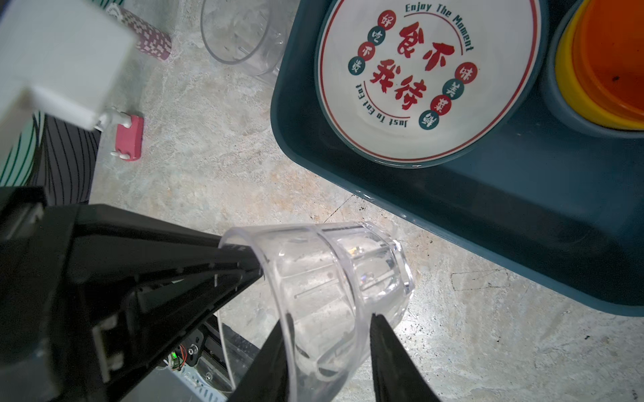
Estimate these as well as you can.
[INFO] L/R of the dark teal rectangular plastic bin @ 522,244 w.r.t. gripper: right
[INFO] forward end effector travel left to the dark teal rectangular plastic bin @ 522,244: 12 centimeters
